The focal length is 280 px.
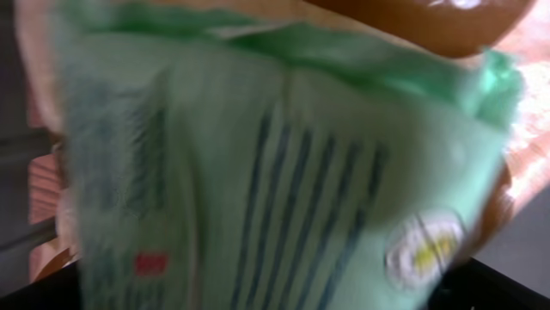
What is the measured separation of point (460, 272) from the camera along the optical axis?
0.238 ft

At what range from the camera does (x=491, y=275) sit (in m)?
0.067

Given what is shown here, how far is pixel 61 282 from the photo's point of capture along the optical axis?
6.3cm

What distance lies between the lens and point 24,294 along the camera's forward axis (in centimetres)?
5.7
